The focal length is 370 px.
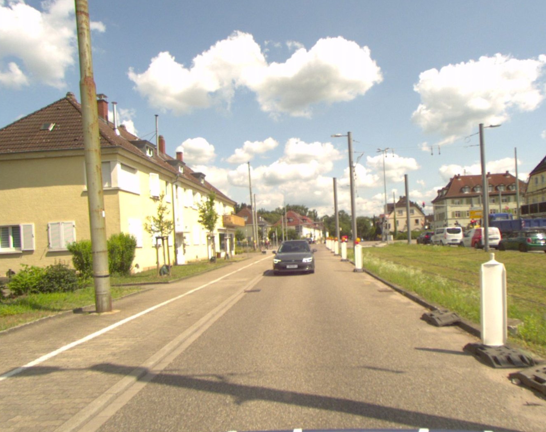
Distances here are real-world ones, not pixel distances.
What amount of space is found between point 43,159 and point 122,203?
4.43m

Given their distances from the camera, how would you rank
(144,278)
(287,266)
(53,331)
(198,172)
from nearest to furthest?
(53,331) → (287,266) → (144,278) → (198,172)

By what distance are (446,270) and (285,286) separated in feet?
27.1

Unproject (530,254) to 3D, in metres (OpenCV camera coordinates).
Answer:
(14.20, 2.12, 19.49)

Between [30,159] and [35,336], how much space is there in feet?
50.3

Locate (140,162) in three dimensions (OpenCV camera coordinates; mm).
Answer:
(-7210, -2852, 21375)

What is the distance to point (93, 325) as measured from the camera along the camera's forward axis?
310 inches

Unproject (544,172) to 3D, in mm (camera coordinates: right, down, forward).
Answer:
(36113, -5692, 47669)

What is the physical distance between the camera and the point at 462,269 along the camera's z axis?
53.2 ft

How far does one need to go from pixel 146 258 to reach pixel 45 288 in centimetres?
988

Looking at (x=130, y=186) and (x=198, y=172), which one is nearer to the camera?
(x=130, y=186)

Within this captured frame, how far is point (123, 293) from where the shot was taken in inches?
486

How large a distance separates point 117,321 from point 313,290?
18.5ft

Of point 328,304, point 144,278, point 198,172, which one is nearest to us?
point 328,304

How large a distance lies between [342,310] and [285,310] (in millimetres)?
1325

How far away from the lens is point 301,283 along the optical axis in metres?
13.2

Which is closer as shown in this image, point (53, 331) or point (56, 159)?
point (53, 331)

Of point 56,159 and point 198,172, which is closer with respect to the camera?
point 56,159

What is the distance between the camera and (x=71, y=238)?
63.3 ft

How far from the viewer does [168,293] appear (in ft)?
41.5

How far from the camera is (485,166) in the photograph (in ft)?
79.5

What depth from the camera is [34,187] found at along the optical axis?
19.7m

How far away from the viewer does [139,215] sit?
69.4 ft
